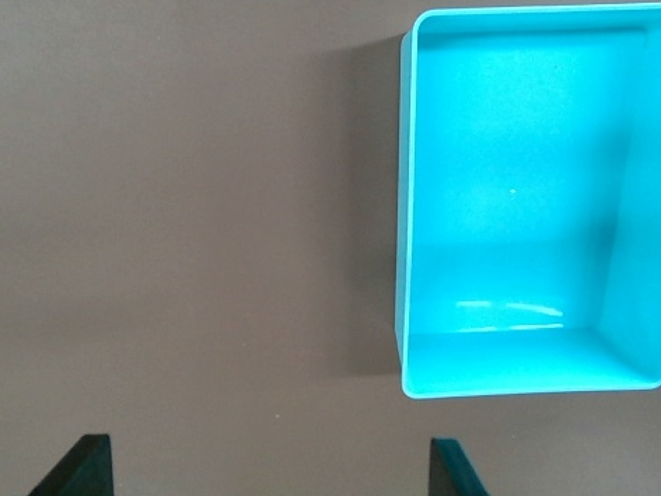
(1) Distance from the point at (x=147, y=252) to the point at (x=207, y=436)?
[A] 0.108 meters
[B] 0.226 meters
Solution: B
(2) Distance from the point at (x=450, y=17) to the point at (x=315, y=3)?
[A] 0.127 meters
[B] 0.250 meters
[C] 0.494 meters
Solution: A
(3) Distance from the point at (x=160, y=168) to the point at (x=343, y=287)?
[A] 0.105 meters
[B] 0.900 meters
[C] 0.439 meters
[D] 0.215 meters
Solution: D
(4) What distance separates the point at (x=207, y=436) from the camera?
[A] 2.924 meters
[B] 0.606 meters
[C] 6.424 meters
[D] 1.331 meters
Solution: B
